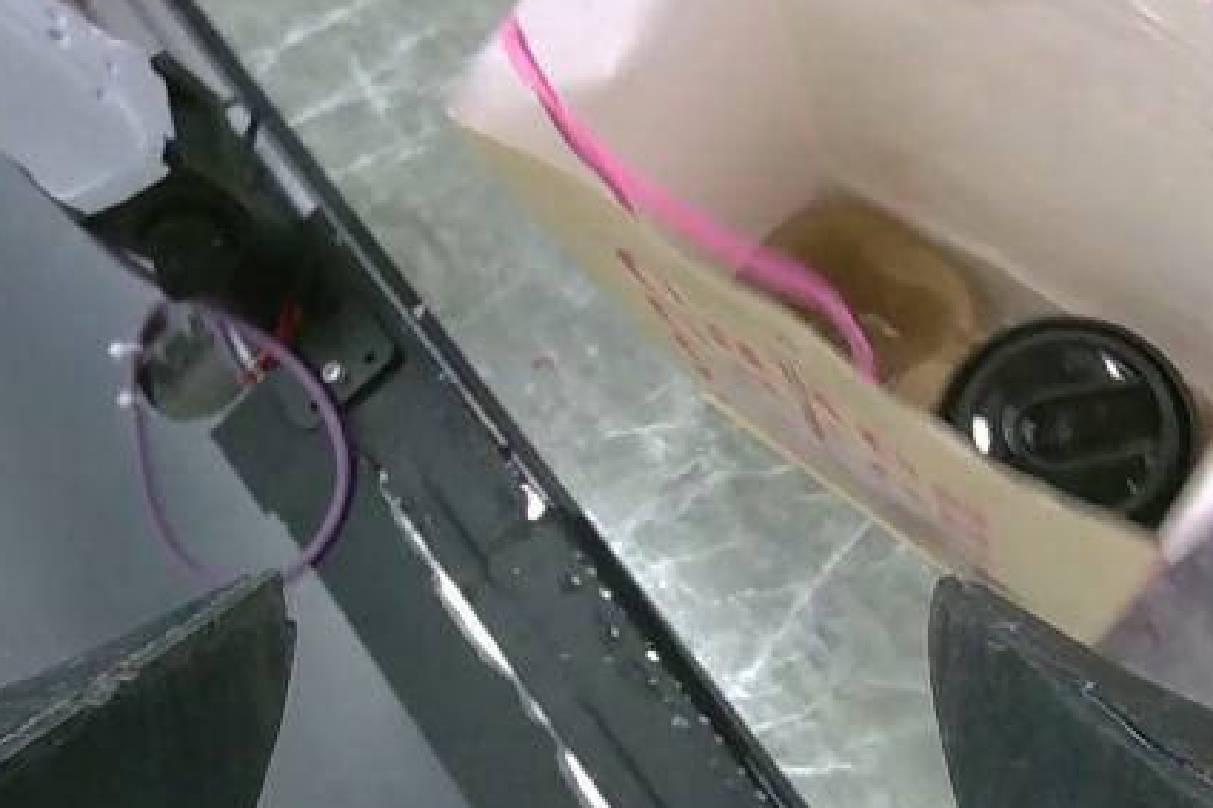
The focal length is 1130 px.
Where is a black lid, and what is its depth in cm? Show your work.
Pixel: (1068, 401)
Opposite edges: (972, 354), (1191, 457)
Span in pixels = sqrt((1191 - 972)**2 + (457 - 354)**2) = 242 px
Physical span ~ 8.0 cm
Depth = focal length * physical span / span in pixels = 1130 * 8.0 / 242 = 37.4 cm
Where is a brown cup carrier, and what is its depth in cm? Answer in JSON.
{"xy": [911, 301], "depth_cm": 49.5}
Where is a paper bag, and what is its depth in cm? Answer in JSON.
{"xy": [797, 18], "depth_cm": 37.7}
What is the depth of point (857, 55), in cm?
38.5
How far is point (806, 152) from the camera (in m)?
0.479
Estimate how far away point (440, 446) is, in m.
0.589
